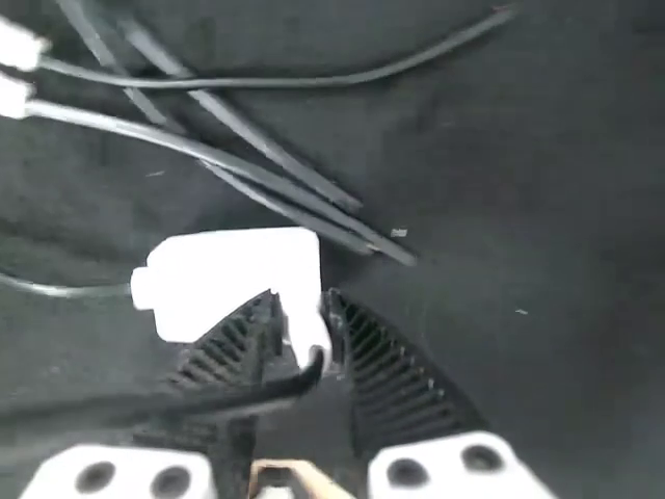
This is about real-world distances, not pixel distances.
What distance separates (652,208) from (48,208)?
0.19 m

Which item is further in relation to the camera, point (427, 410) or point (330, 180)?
point (330, 180)

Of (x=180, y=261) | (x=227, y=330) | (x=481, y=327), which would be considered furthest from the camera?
(x=481, y=327)

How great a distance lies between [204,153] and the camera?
139 mm

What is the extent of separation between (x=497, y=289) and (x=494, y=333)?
17mm

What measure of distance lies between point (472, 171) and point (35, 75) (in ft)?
0.42

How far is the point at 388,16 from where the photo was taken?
12.5 centimetres

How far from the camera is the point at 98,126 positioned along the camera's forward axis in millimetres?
136

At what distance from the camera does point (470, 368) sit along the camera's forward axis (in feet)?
0.56

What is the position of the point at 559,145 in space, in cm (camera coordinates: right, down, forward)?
(6.8, -2.9, 13.8)

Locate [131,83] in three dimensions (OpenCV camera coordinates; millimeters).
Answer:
(-53, -44, 130)

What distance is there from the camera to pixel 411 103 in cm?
13.4

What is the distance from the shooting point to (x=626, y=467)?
0.20m

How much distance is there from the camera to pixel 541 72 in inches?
5.11

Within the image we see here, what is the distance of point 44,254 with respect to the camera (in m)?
0.15

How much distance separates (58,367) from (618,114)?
202mm

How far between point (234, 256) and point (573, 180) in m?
0.10

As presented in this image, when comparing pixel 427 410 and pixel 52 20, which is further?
pixel 52 20

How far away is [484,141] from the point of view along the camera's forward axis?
0.14m

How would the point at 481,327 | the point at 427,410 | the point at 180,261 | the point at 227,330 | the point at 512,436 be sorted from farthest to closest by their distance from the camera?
the point at 512,436 → the point at 481,327 → the point at 180,261 → the point at 227,330 → the point at 427,410

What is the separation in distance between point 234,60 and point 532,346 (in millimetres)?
135

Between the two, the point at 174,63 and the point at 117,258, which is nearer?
the point at 174,63

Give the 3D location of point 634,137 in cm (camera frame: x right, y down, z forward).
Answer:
(9.1, -3.1, 13.9)
